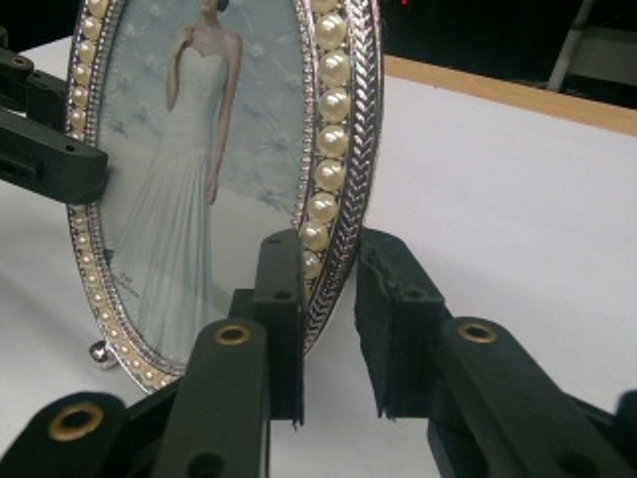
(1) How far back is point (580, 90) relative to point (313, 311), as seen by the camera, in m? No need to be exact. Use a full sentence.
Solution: Along the optical axis, point (580, 90) is offset behind point (313, 311) by 1.50 m.
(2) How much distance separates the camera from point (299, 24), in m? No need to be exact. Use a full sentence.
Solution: The distance between the camera and point (299, 24) comes out to 0.09 m.
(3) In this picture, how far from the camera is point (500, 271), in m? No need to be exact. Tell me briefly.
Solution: Point (500, 271) is at a depth of 0.23 m.
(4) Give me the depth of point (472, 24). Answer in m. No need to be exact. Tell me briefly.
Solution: The z-distance from the camera to point (472, 24) is 1.61 m.
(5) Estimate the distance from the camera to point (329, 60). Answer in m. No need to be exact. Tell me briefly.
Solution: Looking through the camera, point (329, 60) is about 0.08 m away.
